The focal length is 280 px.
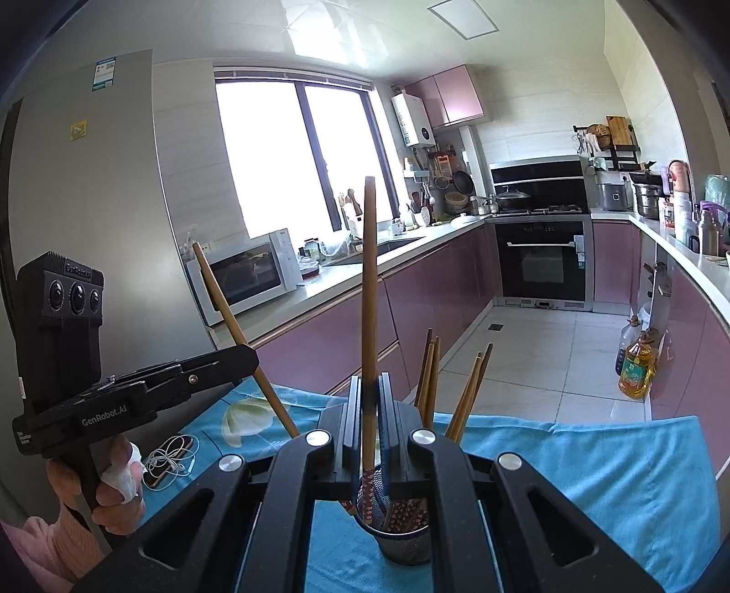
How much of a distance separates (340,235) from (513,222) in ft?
4.600

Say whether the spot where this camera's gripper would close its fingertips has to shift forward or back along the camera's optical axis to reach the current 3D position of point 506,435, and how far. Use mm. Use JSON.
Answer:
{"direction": "forward", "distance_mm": 195}

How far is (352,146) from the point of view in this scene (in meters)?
2.013

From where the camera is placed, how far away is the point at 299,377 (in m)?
0.944

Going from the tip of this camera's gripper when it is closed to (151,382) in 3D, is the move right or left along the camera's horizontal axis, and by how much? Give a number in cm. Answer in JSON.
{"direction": "left", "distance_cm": 10.6}

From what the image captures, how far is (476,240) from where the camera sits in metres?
2.016

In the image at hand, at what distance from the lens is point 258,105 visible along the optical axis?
52.50 inches

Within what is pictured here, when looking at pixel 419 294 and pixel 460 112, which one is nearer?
pixel 419 294

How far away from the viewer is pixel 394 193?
2356 millimetres

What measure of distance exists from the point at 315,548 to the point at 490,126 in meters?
3.103

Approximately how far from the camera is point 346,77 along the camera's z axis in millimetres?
1704

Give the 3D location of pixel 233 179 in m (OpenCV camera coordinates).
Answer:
(-0.696, -0.716, 1.229)

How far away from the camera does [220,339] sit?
78.5cm

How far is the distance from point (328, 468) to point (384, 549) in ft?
0.797

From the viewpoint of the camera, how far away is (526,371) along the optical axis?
1474 millimetres

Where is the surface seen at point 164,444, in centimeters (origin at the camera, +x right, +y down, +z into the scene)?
(-44.0, 28.1, 44.2)

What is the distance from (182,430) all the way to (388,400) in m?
0.630

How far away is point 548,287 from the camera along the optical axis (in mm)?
1971

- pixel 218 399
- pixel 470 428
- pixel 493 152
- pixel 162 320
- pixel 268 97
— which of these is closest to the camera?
pixel 470 428

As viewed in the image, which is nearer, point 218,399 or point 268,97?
point 218,399

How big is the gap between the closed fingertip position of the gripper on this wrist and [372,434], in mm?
22

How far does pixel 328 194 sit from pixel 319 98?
0.861 m

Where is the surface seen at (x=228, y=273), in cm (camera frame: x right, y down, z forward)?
(-49.9, -15.3, 92.3)

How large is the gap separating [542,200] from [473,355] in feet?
5.096

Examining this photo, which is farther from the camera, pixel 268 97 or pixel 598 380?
pixel 268 97

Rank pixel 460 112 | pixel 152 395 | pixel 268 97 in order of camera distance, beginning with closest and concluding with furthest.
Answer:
pixel 152 395, pixel 268 97, pixel 460 112

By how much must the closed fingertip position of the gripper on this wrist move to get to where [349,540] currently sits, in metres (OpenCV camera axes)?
(-0.021, 0.225, 0.118)
